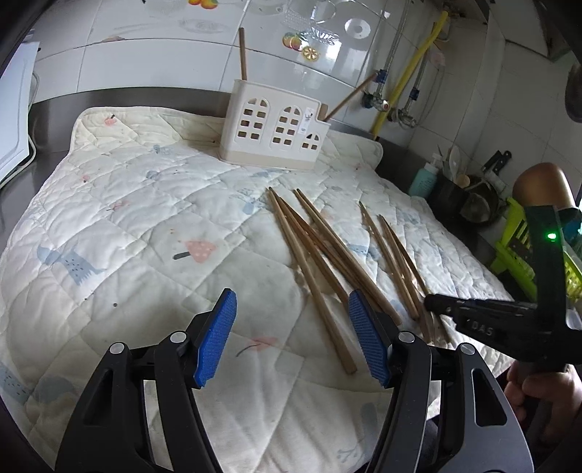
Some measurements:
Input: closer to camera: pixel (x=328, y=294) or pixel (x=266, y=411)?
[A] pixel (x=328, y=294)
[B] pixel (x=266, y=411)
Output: B
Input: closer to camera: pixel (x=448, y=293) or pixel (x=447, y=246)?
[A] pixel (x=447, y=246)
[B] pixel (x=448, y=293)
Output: B
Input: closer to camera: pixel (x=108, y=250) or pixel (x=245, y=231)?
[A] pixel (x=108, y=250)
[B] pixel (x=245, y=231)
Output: A
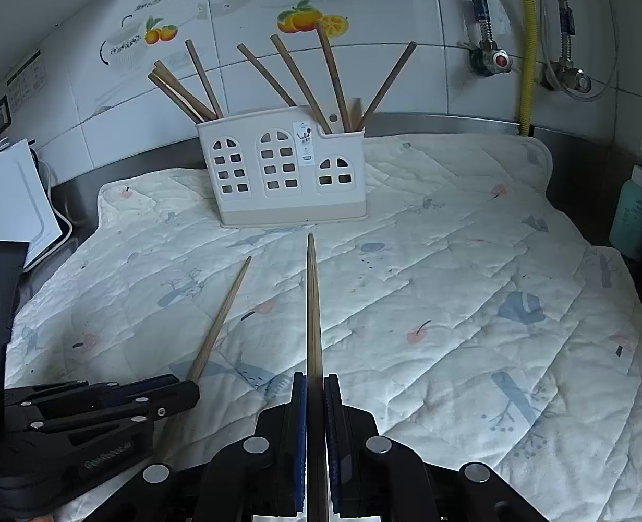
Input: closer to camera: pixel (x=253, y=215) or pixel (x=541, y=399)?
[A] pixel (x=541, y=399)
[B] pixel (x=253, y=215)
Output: A
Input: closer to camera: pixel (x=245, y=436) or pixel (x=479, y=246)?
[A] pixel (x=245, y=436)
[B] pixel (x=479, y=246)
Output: A
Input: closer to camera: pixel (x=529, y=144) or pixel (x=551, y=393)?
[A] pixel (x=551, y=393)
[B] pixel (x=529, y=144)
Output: A
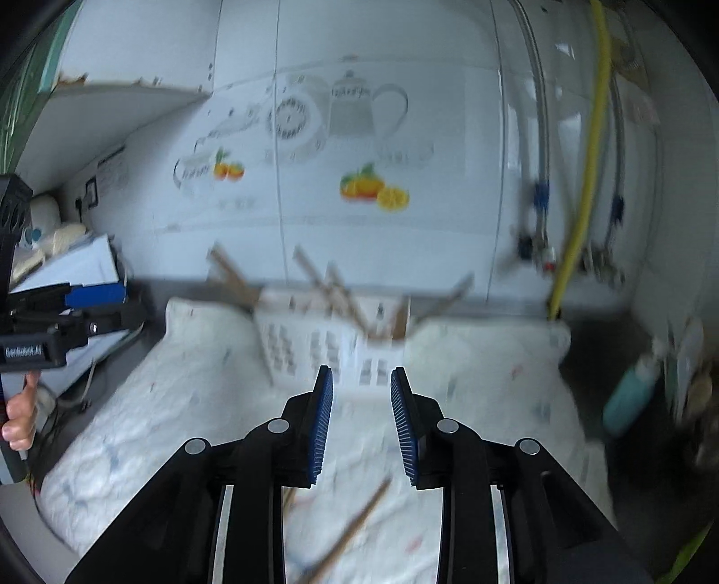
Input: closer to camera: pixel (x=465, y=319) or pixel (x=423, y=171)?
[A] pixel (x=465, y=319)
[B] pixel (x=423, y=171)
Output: B
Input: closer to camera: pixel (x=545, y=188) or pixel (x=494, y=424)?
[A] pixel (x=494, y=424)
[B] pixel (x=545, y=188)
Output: B
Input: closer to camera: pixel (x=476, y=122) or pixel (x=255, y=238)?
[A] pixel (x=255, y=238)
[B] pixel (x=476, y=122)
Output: B
